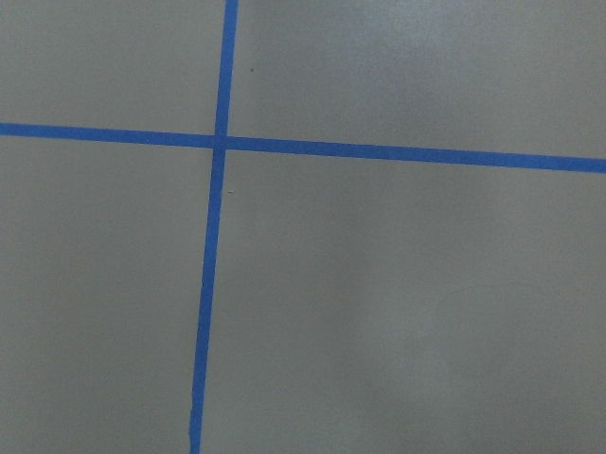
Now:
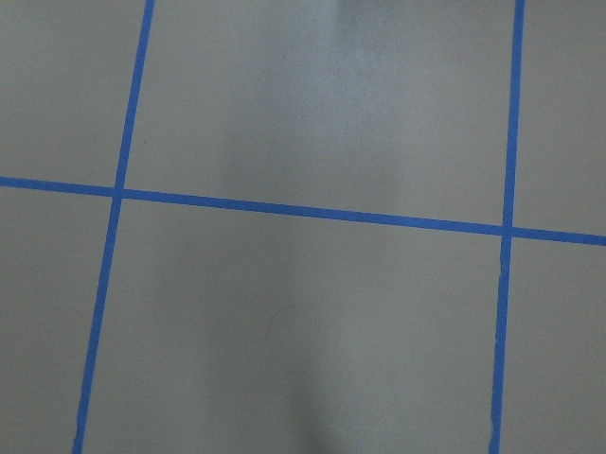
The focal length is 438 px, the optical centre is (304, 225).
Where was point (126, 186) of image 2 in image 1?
[229, 133]
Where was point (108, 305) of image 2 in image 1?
[218, 291]
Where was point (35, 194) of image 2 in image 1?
[112, 148]
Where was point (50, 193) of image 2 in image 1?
[131, 146]
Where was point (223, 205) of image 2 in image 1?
[364, 154]
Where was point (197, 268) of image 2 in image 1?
[332, 240]
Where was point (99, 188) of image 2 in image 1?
[195, 137]
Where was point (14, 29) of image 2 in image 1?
out of view
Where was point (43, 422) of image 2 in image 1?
[147, 436]
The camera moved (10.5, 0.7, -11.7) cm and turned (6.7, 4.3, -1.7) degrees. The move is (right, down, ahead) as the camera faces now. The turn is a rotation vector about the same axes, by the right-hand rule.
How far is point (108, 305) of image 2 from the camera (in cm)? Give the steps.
Same point in image 1: (218, 291)
Lens distortion: small
Corrected for the turn = (218, 291) rotated by (-6.7, -4.3, 1.7) degrees = (178, 343)
Parallax in x = 178 − 108 = 70 px
Pixels from centre = 178 − 304 = -126 px
Depth = (focal length × move right − pixels from centre × move ahead) / parallax = (438 × 10.5 − (-126) × (-11.7)) / 70 = (4599 − 1474.2) / 70 = 3124.8 / 70 = 44.6 cm
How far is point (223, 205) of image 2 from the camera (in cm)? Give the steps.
Same point in image 1: (364, 154)
Lens distortion: small
Corrected for the turn = (364, 154) rotated by (-6.7, -4.3, 1.7) degrees = (332, 207)
Parallax in x = 332 − 223 = 109 px
Pixels from centre = 332 − 304 = 28 px
Depth = (focal length × move right − pixels from centre × move ahead) / parallax = (438 × 10.5 − 28 × (-11.7)) / 109 = (4599 − (-327.6)) / 109 = 4926.6 / 109 = 45.2 cm
